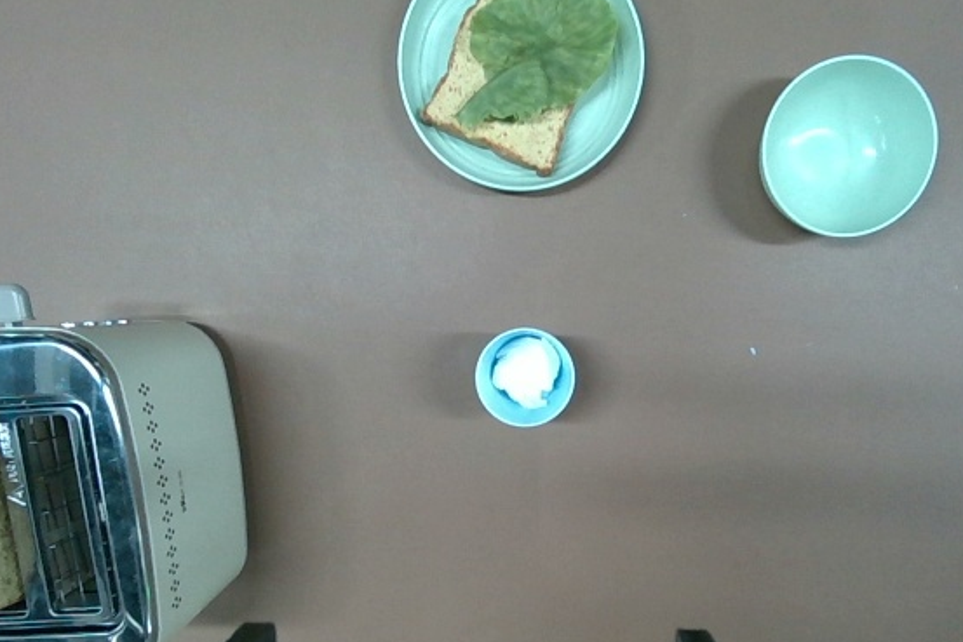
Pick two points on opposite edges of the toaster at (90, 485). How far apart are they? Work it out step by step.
Real span ≈ 17.5 cm
Opposite edges: (4, 485), (241, 485)
Span in pixels = 241 - 4 = 237 px
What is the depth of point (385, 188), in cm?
57.9
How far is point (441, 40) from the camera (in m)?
0.545
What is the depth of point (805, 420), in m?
0.606
